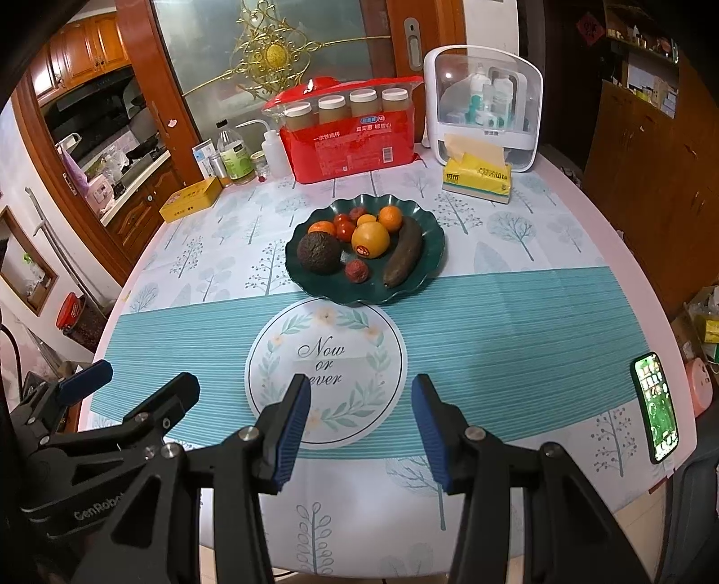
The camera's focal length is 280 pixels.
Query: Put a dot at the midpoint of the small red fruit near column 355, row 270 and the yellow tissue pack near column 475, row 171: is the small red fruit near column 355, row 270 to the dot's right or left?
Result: left
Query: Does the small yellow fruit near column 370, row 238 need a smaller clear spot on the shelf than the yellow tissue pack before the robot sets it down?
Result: yes
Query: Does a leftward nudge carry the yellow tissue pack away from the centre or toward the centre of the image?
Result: toward the centre
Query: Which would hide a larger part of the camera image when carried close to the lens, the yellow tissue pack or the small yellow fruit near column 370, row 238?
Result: the yellow tissue pack
